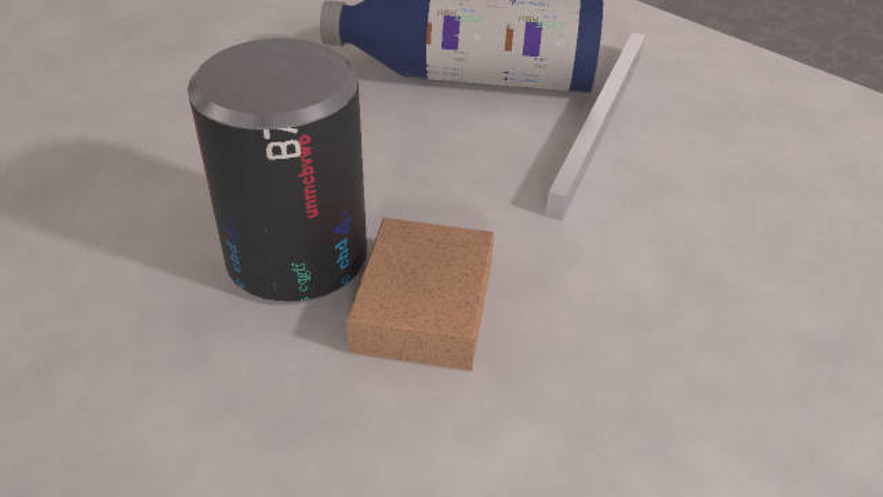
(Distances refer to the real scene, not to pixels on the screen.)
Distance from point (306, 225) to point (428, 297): 6.5 cm
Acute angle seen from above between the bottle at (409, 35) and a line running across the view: 7 degrees
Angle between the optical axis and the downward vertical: 48 degrees
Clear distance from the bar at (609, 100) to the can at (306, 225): 10.4 cm
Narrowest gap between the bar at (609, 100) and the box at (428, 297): 5.3 cm
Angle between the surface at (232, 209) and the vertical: 0 degrees
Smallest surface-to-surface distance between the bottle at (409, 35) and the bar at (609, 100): 0.7 cm
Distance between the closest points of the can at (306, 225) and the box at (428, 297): 0.7 cm
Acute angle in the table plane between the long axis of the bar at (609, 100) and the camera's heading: 22 degrees
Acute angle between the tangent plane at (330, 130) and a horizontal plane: 90 degrees
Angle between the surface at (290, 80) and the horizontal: 0 degrees
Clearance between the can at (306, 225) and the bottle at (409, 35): 13.8 cm
